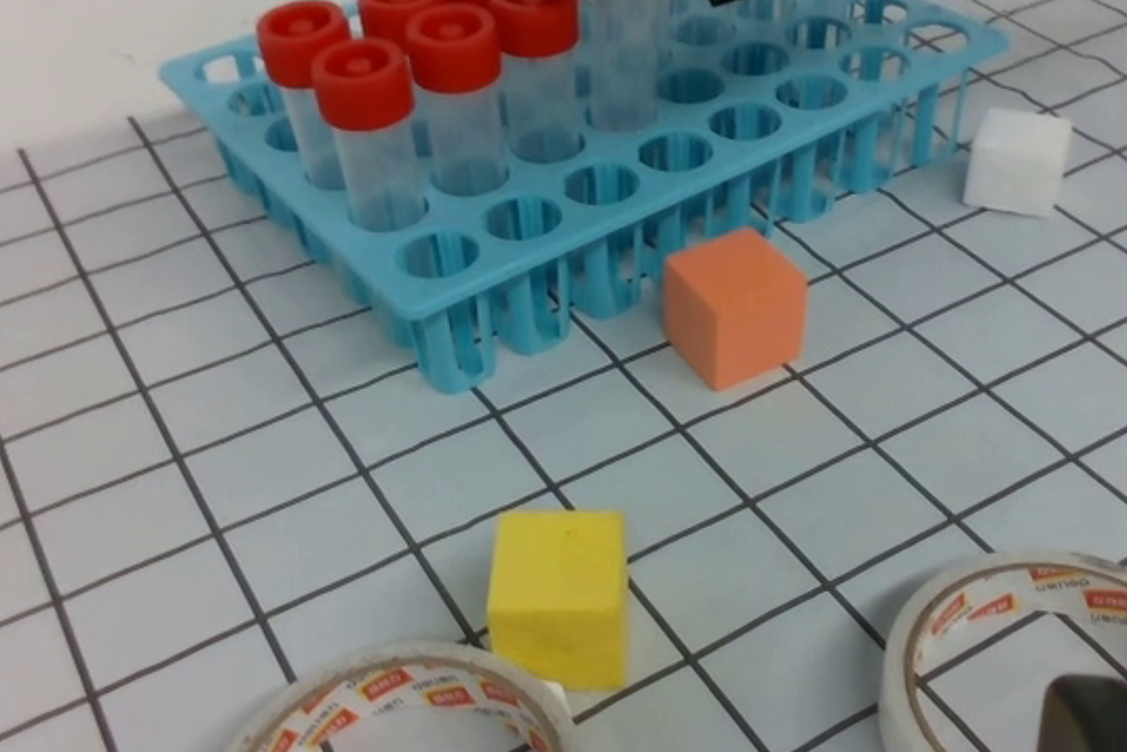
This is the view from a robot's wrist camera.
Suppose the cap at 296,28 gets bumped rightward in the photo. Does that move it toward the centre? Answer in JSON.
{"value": "yes"}
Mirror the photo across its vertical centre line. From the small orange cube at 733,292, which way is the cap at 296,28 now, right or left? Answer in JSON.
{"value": "right"}
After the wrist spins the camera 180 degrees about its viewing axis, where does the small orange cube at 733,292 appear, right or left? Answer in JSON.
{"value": "left"}
